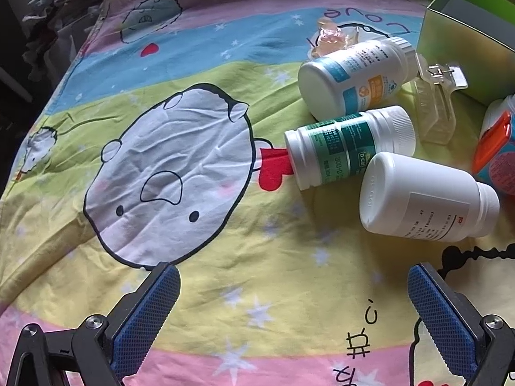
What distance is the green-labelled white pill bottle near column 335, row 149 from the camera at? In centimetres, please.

15.5cm.

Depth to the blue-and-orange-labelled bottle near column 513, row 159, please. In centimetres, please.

14.1cm.

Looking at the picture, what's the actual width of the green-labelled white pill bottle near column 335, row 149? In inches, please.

1.4in.

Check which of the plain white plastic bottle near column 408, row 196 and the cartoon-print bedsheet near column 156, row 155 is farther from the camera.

The cartoon-print bedsheet.

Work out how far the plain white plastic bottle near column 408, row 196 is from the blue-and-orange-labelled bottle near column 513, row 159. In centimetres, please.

9.9cm.

